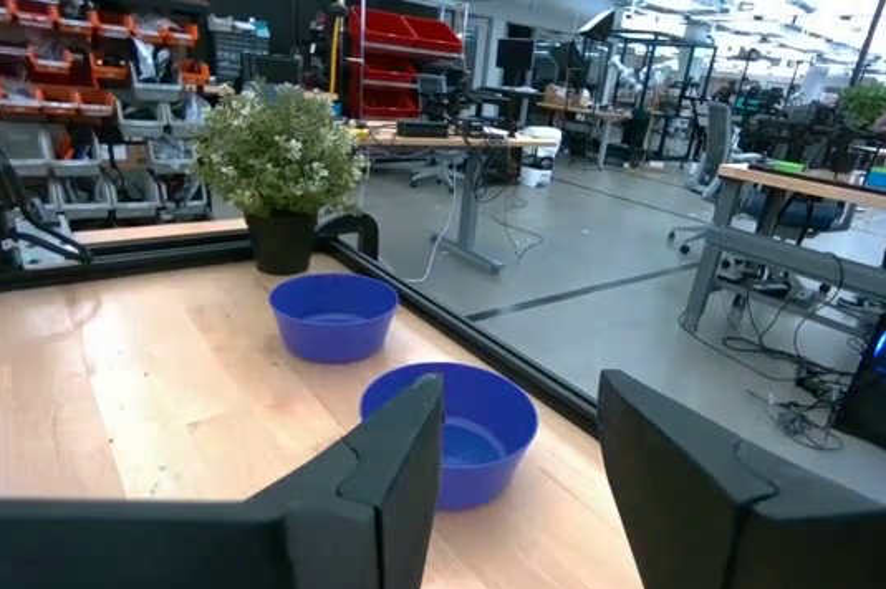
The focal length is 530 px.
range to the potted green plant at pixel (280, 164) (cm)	56.7
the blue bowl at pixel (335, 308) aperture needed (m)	0.101
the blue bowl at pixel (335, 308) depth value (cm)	55.9
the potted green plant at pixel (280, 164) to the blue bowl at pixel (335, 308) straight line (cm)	16.6
